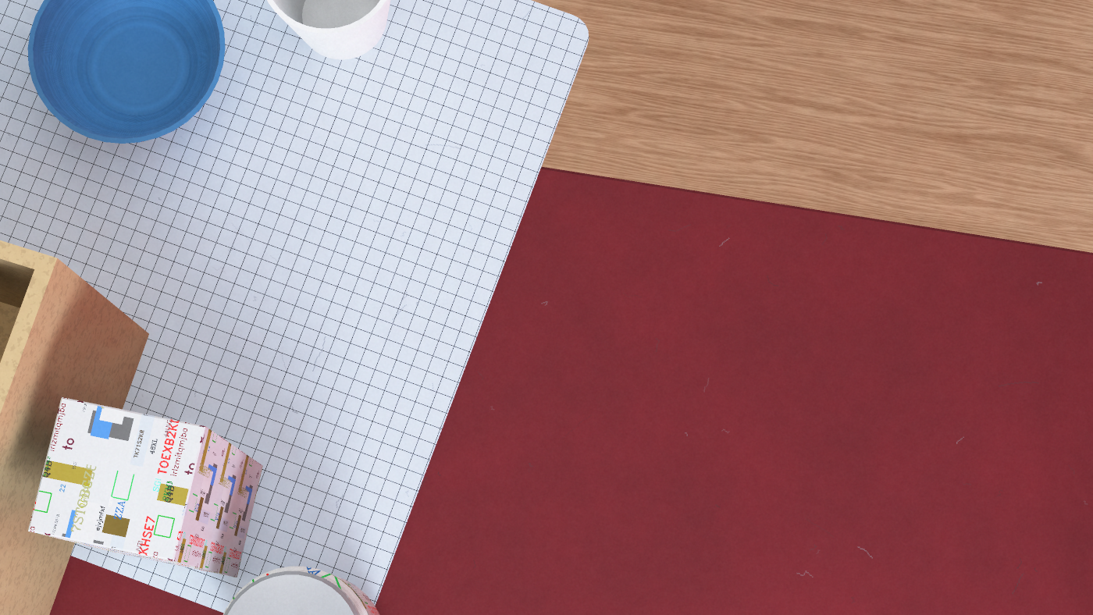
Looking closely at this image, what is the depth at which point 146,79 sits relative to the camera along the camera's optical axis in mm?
1165

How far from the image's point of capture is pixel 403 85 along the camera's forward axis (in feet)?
3.834

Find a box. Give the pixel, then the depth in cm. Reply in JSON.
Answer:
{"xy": [146, 488], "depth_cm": 92.7}

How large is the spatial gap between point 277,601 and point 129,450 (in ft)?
0.417

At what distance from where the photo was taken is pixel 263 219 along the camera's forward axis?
115.3 centimetres

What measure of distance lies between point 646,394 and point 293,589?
253 mm

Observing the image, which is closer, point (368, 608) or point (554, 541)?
point (368, 608)

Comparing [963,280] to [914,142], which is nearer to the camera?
[963,280]

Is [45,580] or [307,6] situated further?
[307,6]

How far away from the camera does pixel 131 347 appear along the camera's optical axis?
3.642 feet

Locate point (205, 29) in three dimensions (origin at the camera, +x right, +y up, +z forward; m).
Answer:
(-0.206, 0.169, 1.154)

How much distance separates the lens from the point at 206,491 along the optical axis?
969 mm

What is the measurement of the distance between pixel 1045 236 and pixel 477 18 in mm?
1121

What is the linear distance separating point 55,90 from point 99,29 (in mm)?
53

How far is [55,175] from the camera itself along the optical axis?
1158 millimetres

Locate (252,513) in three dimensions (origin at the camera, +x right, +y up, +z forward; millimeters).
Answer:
(-173, -122, 1121)

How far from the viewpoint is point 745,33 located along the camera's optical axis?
2161mm

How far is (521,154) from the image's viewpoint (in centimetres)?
116.1
